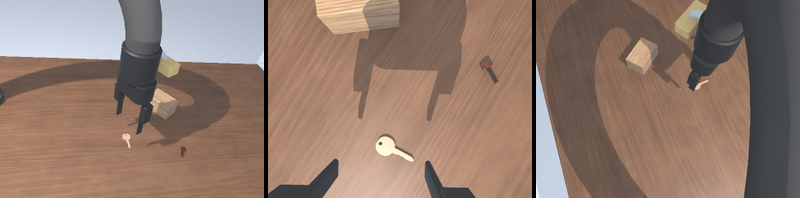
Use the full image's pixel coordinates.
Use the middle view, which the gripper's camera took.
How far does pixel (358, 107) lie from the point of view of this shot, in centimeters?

19cm

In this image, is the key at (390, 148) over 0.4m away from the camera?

no

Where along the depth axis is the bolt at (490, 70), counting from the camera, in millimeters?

189mm

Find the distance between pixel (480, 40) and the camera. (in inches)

8in

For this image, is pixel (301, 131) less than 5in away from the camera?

no

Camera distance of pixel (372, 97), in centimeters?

19cm

